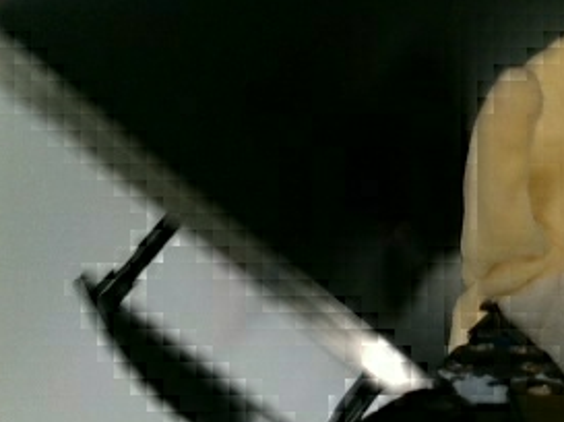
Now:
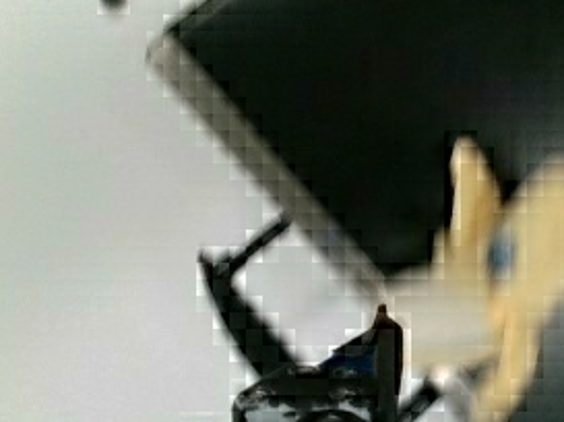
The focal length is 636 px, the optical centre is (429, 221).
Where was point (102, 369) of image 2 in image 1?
out of view
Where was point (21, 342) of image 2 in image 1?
out of view
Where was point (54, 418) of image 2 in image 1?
out of view
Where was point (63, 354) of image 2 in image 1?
out of view
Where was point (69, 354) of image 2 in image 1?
out of view
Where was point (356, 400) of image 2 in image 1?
on the gripper
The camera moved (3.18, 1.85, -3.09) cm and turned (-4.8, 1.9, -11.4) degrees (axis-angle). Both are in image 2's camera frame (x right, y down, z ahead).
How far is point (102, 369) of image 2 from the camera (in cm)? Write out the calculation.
Match in image 1: out of view, so can't triangulate
Depth by eye ≈ 49.5 cm
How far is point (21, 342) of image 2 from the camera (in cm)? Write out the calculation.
Match in image 1: out of view, so can't triangulate
Depth by eye ≈ 49.9 cm
